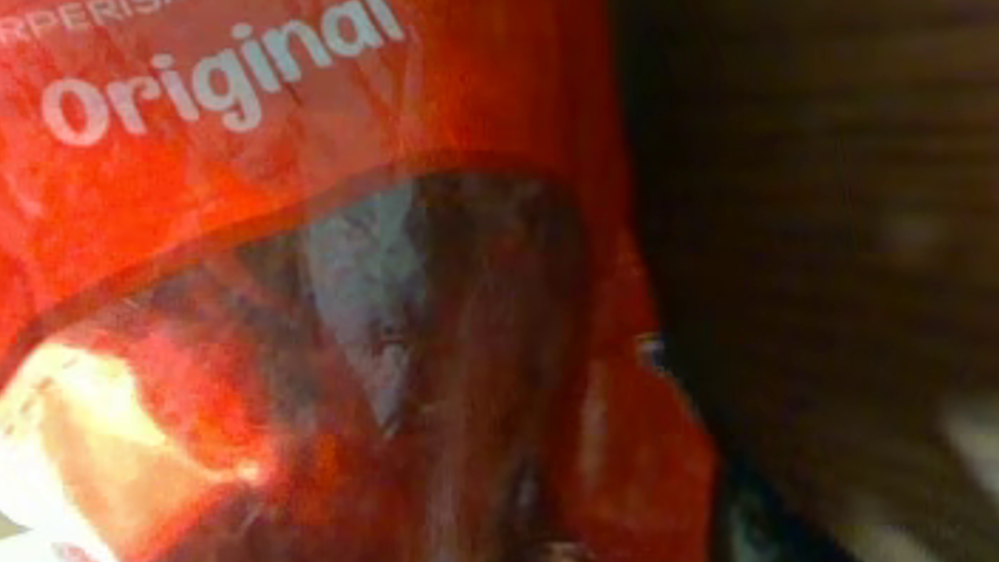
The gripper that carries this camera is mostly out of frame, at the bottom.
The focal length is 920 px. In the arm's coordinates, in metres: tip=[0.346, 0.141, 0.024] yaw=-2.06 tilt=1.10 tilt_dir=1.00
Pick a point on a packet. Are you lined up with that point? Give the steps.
Packet: at (109, 66)
Going straight down, the gripper lands at: (732, 459)
Offset right in the picture ≈ -0.014 m
Offset up in the picture ≈ 0.050 m
Picture right, in the arm's axes = (cos(yaw), sin(yaw)) = (cos(-2.06), sin(-2.06)) = (-0.470, -0.883)
Picture up, in the arm's axes = (-sin(yaw), cos(yaw)) = (0.883, -0.470)
Move = offset right × picture right + offset up × picture up = -0.014 × (-0.470, -0.883) + 0.050 × (0.883, -0.470) = (0.051, -0.011) m
Target = tip + move = (0.346, 0.141) + (0.051, -0.011) = (0.397, 0.130) m
Distance to move = √(0.051² + (-0.011)²) = 0.052 m
Lined up (within 0.02 m)? 0.052 ≥ 0.02, so no
